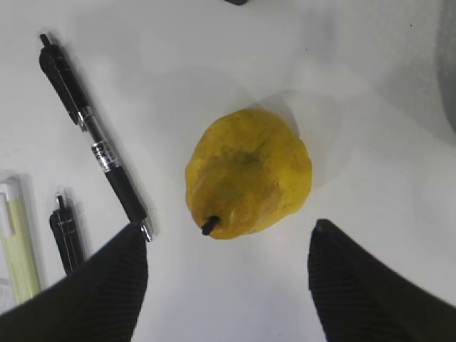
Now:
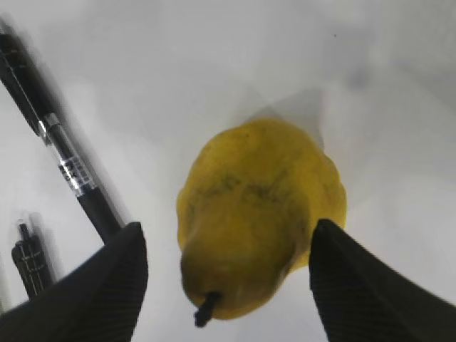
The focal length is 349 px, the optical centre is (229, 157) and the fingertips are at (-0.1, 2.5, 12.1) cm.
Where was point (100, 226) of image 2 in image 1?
[123, 197]
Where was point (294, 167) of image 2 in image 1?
[272, 138]
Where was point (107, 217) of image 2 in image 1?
[128, 191]
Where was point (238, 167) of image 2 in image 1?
[231, 140]
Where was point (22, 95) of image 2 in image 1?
[66, 91]
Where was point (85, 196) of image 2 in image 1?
[111, 172]
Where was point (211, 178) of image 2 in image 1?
[212, 148]
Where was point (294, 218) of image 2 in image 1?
[271, 172]
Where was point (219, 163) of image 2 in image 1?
[218, 138]
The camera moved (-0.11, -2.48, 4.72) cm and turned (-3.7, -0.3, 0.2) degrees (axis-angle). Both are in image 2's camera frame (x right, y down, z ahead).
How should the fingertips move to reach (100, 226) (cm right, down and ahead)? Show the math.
Same point in image 1: (123, 197)
Lens distortion: small
Without the rotation = (123, 197) rotated by (3.7, 0.3, -0.2) degrees = (126, 175)
Disparity in y = 175 - 226 = -51 px
Pixels from centre = 175 - 157 = 18 px
Depth = (focal length · move down - pixels from centre · move ahead) / disparity = (349 · (-2.48) - 18 · 4.72) / (-51) = (-865.52 - 84.96) / (-51) = -950.48 / (-51) = 18.6 cm
Right of the camera = (x - centre x) · depth / focal length = (100 - 229) · 18.6 / 349 = -6.9 cm
Down from the camera = (y - centre y) · depth / focal length = (226 - 157) · 18.6 / 349 = 3.7 cm
Offset = (right, down, depth) - fingertips = (-6.9, 3.7, 18.6) - (-0.1, 2.5, 12.1) = (-6.8, 1.2, 6.5) cm
Between the fingers? no
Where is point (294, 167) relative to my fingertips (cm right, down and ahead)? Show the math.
Same point in image 1: (272, 138)
Lens distortion: small
Without the rotation = (272, 138) rotated by (3.7, 0.3, -0.2) degrees = (274, 115)
Disparity in y = 115 - 167 = -52 px
Pixels from centre = 115 - 157 = -42 px
Depth = (focal length · move down - pixels from centre · move ahead) / disparity = (349 · (-2.48) - (-42) · 4.72) / (-52) = (-865.52 - (-198.24)) / (-52) = -667.28 / (-52) = 12.8 cm
Right of the camera = (x - centre x) · depth / focal length = (294 - 229) · 12.8 / 349 = 2.4 cm
Down from the camera = (y - centre y) · depth / focal length = (167 - 157) · 12.8 / 349 = 0.4 cm
Offset = (right, down, depth) - fingertips = (2.4, 0.4, 12.8) - (-0.1, 2.5, 12.1) = (2.5, -2.1, 0.7) cm
Between the fingers? maybe
